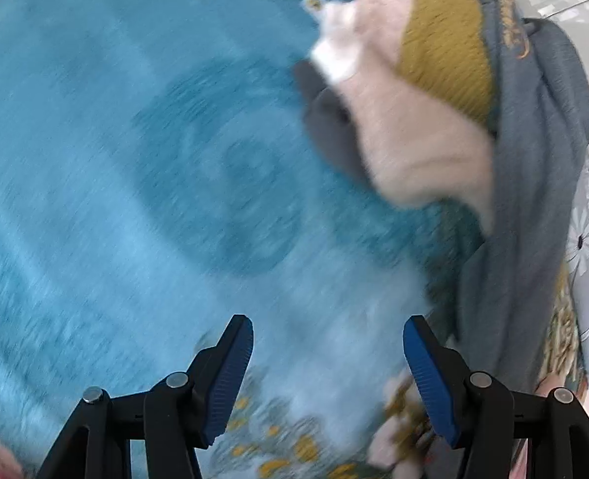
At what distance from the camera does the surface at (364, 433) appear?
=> Approximately 214 millimeters.
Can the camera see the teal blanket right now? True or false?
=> True.
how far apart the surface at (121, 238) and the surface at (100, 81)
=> Approximately 112 millimeters.
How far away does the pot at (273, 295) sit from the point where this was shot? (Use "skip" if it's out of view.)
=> skip
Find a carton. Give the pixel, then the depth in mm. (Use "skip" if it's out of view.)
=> skip
